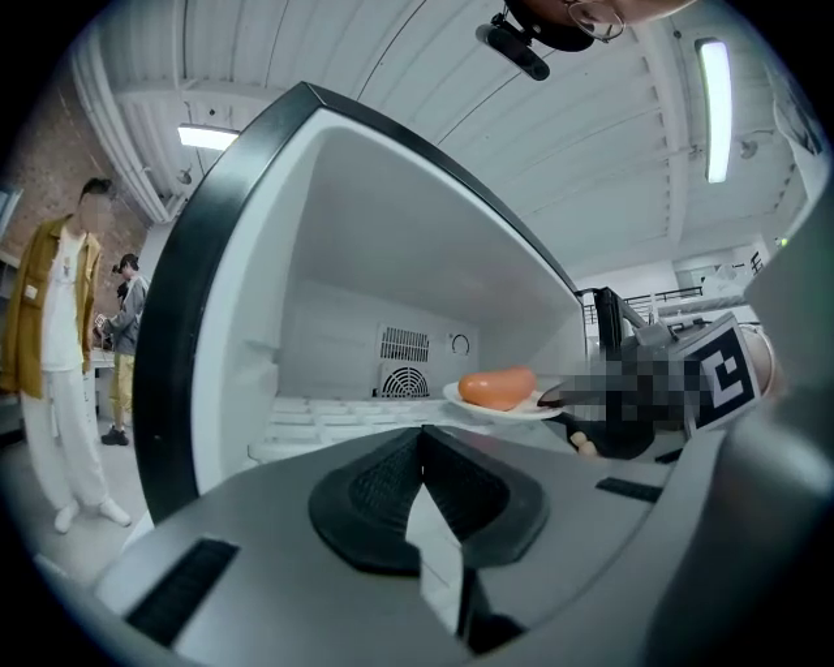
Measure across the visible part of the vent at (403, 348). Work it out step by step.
Actual size ≈ 4.8 cm
Edge pixels: (402, 360), (406, 329)
Apparent size = √((406 − 402)² + (360 − 329)²) = 31 px
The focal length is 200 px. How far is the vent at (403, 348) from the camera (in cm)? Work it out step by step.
Depth = focal length × actual size ÷ apparent size = 200 × 4.8 ÷ 31 = 31.0 cm
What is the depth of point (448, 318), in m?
0.352
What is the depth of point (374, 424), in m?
0.138
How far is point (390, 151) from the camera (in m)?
0.080
